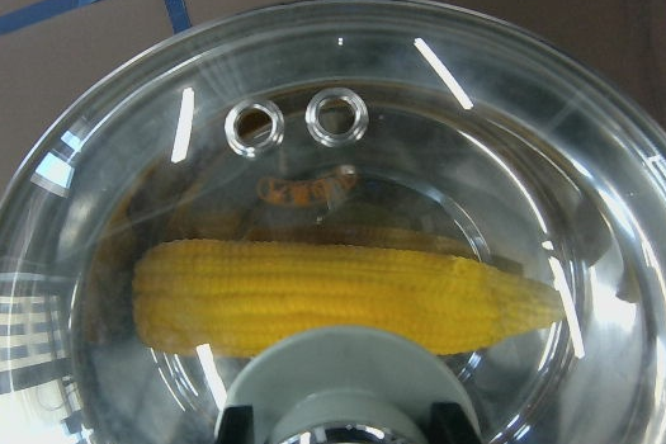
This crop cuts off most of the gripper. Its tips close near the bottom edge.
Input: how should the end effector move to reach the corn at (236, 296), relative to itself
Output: Shift 1.5 inches left, 0.8 inches up and 3.2 inches forward.
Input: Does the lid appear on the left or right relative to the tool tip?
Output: Looks like right.
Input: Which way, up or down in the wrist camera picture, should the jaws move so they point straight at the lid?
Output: Up, in its own frame.
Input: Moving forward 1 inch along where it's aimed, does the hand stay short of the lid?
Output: Yes
